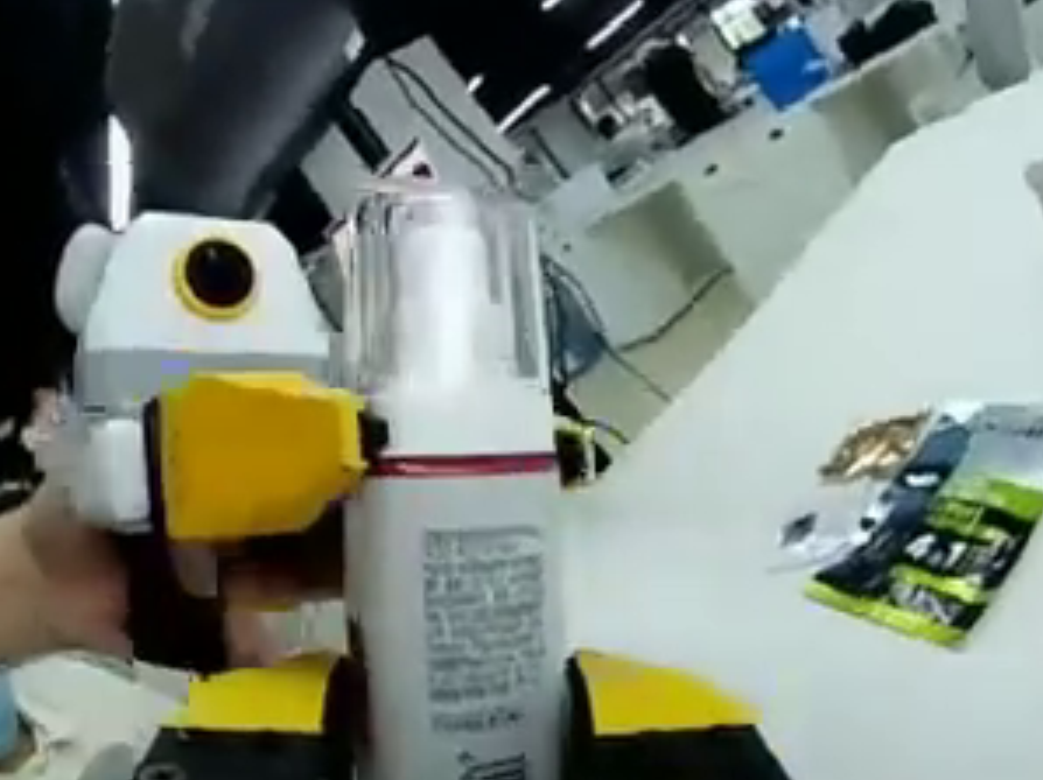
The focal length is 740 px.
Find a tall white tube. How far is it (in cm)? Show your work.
Pixel: (449, 522)
Endpoints: (347, 582), (553, 574)
Span in the image = √((553 − 347)² + (582 − 574)²) = 206 px
True span ≈ 2.9 cm
Depth = focal length × true span ÷ span in the image = 740 × 2.9 ÷ 206 = 10.4 cm
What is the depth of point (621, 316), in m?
3.853
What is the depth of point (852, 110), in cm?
242.7
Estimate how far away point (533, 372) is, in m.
0.107
